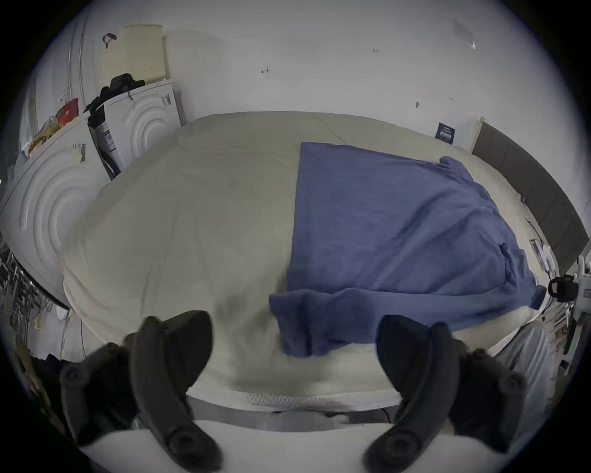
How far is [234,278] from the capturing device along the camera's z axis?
188 mm

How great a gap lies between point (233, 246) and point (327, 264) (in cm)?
11.9

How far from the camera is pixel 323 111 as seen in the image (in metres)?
0.894

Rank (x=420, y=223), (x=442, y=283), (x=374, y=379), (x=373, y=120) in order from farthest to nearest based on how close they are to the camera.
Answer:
1. (x=373, y=120)
2. (x=420, y=223)
3. (x=442, y=283)
4. (x=374, y=379)

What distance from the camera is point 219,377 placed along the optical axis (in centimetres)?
12.0

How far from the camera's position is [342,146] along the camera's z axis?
1.345ft

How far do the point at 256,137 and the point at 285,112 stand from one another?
1.895 feet

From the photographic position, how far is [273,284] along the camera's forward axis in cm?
18.4

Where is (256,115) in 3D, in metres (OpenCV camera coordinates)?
(-0.210, -0.655, 0.775)

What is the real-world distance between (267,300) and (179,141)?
2.398ft

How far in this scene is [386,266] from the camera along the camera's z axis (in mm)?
188

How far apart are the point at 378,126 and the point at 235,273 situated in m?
0.930

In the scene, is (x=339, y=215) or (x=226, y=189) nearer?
(x=339, y=215)

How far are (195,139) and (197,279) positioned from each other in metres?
0.582

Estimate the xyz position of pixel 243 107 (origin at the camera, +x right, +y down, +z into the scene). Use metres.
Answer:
(-0.343, -0.838, 0.896)

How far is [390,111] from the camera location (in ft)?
2.676

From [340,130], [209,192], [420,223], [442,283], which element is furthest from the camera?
[340,130]

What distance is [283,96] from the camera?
838mm

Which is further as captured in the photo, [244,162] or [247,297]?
[244,162]

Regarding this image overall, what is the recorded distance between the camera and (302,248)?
0.210m

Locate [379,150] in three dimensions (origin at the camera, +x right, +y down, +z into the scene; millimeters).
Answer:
(240, -251, 427)

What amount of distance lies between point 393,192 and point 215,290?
312 mm

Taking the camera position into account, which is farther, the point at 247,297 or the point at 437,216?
the point at 437,216
